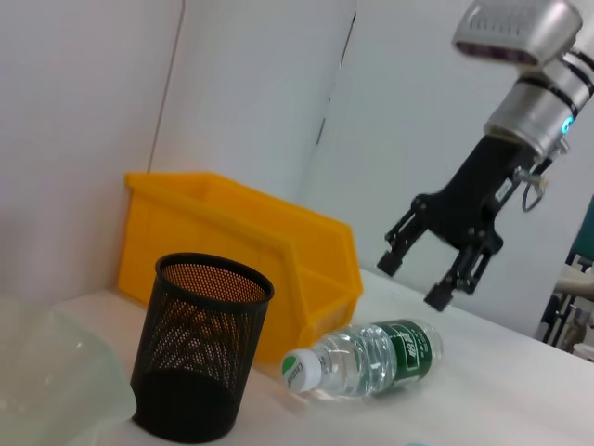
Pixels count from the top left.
| nearer of point (123, 216) and point (186, 345) | point (186, 345) |
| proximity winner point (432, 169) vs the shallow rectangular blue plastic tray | not in the image |
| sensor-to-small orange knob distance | small orange knob not found |
| pen holder position in the image | (200, 347) |
